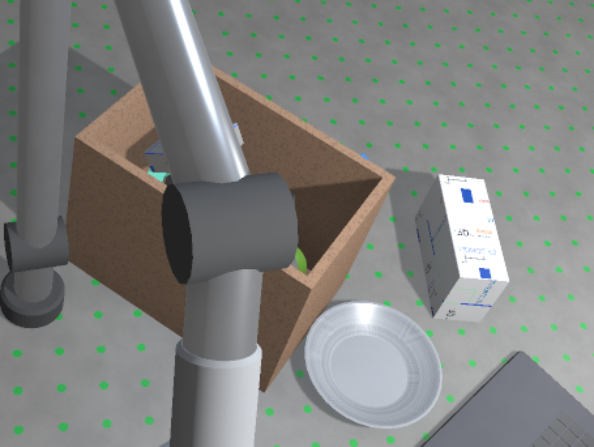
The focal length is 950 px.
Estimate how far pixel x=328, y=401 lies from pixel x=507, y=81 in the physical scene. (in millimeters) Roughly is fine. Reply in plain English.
The distance is about 738mm.
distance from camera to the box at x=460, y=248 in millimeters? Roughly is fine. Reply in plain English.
About 1212mm.
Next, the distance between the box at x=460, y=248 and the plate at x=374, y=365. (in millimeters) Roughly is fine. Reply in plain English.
It comes to 184mm.
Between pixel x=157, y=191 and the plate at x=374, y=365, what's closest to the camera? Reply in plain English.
Pixel x=157, y=191 is nearer.
